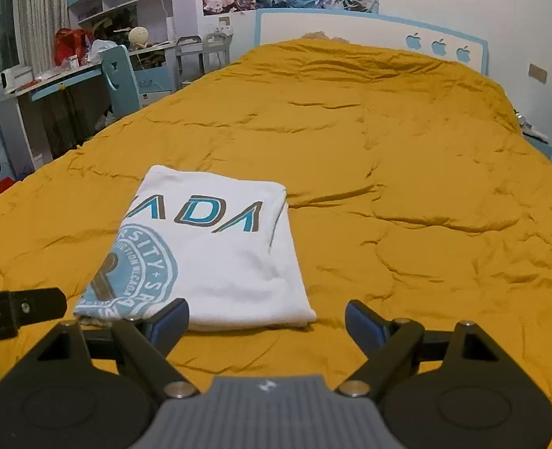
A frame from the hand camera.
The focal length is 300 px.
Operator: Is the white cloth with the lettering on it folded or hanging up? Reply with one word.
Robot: Folded
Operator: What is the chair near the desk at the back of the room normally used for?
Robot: It is normally used for sitting on.
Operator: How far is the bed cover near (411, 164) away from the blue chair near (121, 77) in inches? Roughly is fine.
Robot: approximately 50 in
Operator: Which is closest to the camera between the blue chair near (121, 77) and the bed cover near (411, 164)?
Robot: the bed cover
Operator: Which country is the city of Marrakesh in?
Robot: Morocco
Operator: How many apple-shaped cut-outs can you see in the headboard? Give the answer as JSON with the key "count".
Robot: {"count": 3}
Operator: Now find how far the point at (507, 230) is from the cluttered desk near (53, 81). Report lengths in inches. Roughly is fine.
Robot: approximately 99 in
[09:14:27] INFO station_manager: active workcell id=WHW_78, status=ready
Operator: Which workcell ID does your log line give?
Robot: The workcell ID in the log is WHW_78.
